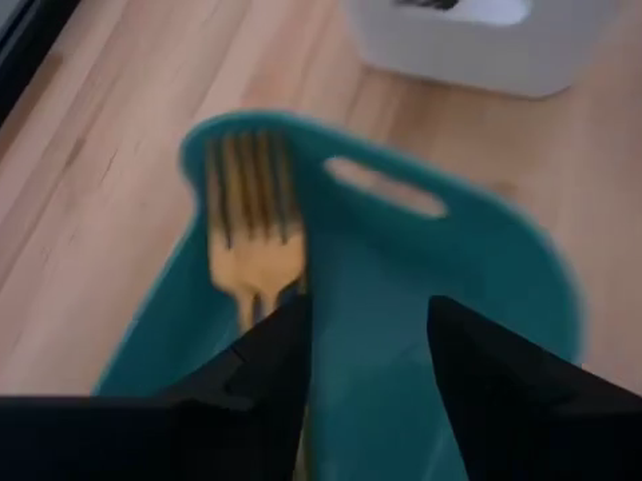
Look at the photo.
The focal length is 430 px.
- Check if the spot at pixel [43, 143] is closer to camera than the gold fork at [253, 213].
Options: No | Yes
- No
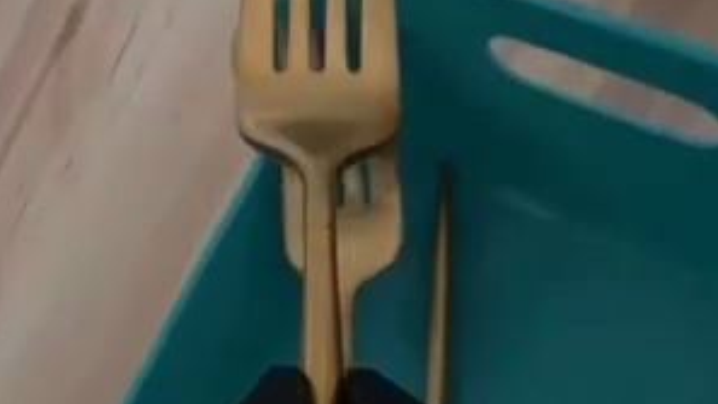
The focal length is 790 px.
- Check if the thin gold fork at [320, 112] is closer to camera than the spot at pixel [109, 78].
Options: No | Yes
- Yes
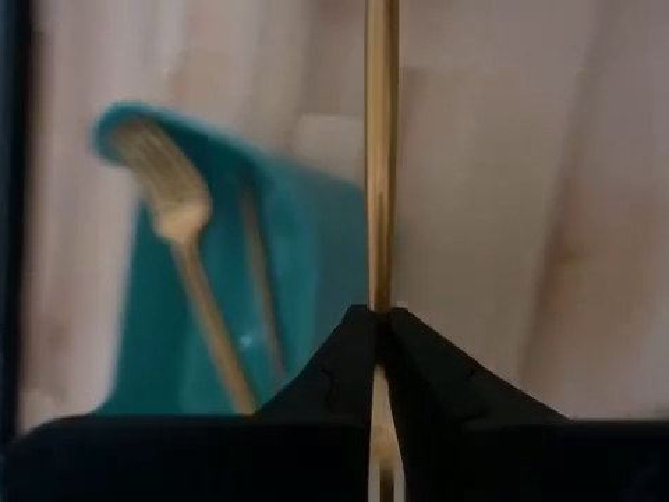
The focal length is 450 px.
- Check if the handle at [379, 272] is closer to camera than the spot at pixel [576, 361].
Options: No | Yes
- Yes
